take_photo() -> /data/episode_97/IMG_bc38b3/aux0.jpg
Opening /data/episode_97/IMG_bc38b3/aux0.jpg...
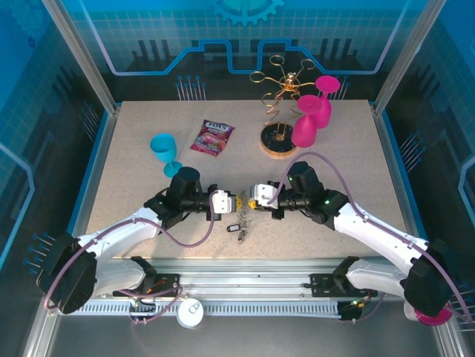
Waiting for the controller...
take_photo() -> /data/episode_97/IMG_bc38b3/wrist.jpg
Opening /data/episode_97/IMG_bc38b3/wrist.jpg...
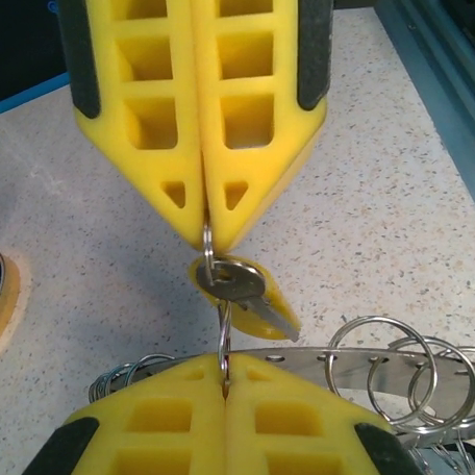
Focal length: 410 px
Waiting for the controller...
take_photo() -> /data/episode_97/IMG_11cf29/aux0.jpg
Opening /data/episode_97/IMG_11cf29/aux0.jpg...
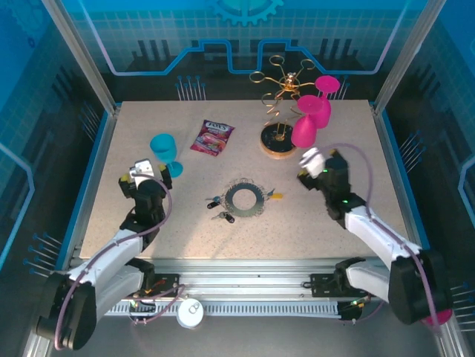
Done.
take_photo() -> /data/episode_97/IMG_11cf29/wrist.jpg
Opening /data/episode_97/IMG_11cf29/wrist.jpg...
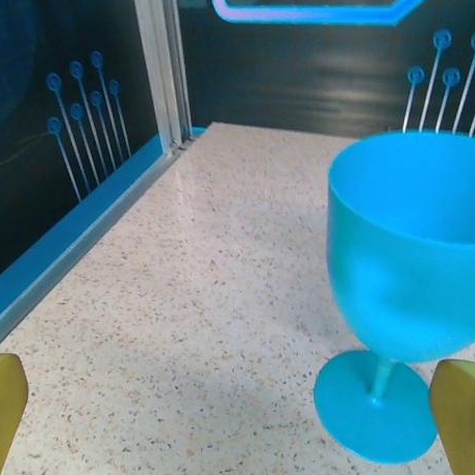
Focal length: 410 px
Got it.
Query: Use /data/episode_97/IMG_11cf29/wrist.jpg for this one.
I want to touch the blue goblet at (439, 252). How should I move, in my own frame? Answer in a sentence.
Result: Relative to the gripper's fingertips, the blue goblet at (439, 252) is positioned 2.6 inches right, 0.3 inches up and 1.7 inches forward.
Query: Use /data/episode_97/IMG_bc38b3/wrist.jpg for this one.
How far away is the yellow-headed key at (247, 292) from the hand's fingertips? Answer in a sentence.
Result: The yellow-headed key at (247, 292) is located 0.8 inches from the end effector's fingertips.
